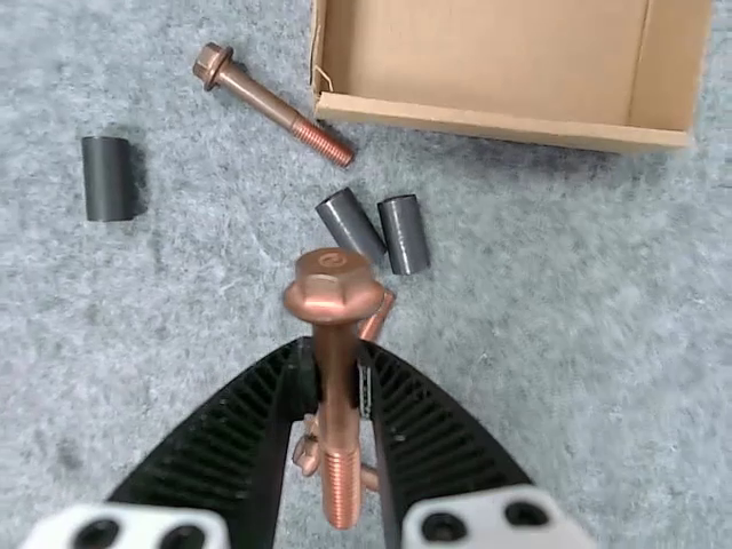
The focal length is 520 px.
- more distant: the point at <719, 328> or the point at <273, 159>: point at <719, 328>
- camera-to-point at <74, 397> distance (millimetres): 235
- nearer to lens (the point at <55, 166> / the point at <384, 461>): point at <384, 461>
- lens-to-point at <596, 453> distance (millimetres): 268
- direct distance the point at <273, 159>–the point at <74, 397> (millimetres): 140
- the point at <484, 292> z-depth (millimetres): 250
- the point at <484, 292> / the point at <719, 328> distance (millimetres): 129
